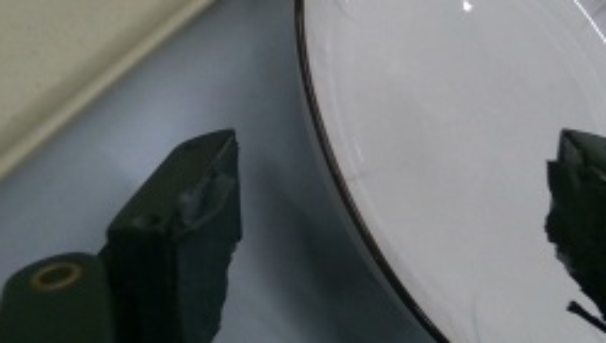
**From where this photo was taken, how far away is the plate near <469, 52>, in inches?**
Approx. 7.0 in

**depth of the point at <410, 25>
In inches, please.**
Approx. 6.5 in

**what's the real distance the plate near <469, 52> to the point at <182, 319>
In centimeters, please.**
Approx. 14.1 cm

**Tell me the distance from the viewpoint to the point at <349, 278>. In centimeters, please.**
Approx. 14.0 cm

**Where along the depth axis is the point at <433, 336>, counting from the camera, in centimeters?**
Approx. 10.7 cm

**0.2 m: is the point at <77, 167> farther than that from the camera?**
Nope

